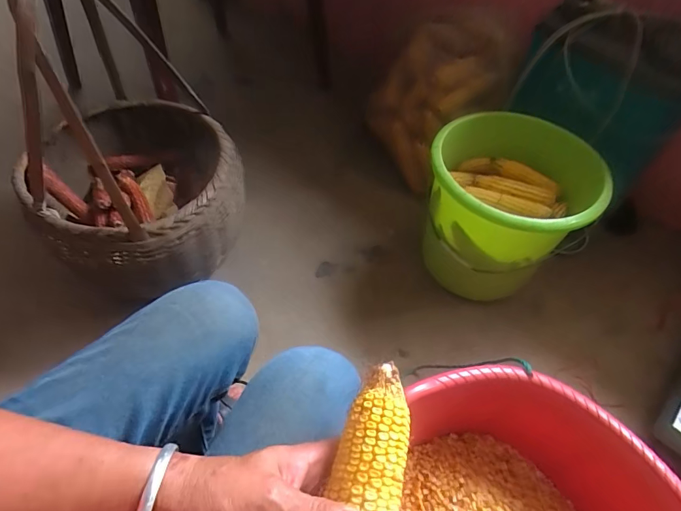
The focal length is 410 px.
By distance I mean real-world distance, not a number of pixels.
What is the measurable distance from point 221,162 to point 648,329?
0.992 m

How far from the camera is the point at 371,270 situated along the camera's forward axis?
1014 mm

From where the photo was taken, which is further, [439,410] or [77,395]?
[439,410]

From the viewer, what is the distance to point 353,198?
140.2cm

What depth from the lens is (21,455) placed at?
0.240m

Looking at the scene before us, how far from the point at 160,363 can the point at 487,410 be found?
45.4cm

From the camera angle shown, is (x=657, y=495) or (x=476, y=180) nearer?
(x=657, y=495)

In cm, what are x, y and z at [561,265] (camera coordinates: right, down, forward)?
(55.4, 2.5, 102.3)

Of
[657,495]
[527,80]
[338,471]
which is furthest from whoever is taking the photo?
[527,80]

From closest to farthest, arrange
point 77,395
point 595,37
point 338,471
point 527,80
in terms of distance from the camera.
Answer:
point 338,471 < point 77,395 < point 595,37 < point 527,80

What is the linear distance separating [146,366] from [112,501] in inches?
5.84

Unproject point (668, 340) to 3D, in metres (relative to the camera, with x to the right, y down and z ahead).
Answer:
(0.721, 0.188, 0.898)

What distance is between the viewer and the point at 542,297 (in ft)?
3.178

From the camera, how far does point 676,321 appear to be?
0.927 metres

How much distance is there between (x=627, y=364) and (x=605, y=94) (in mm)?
607

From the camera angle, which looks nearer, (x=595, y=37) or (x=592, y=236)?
(x=595, y=37)

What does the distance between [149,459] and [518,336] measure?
0.822 m

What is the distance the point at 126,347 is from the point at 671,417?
2.802 ft

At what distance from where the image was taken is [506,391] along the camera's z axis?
1.843ft

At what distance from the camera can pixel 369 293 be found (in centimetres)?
98.4

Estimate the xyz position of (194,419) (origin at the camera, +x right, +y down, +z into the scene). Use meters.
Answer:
(-0.153, 0.171, 0.427)

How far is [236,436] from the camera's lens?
31.8 centimetres

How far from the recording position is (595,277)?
1009 millimetres
